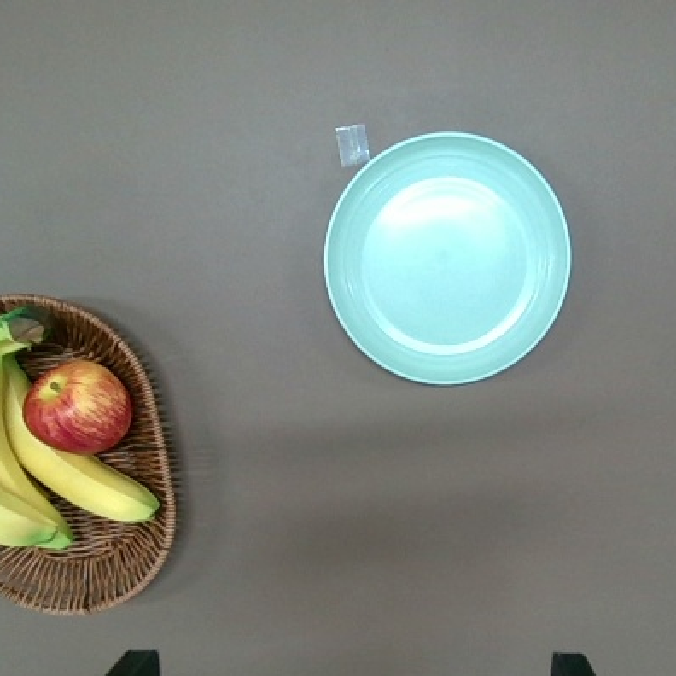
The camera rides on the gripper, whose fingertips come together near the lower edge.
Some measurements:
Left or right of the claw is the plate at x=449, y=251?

Right

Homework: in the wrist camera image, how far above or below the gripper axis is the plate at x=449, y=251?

Up: 0.164 metres

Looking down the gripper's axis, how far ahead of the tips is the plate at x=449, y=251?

0.398 metres

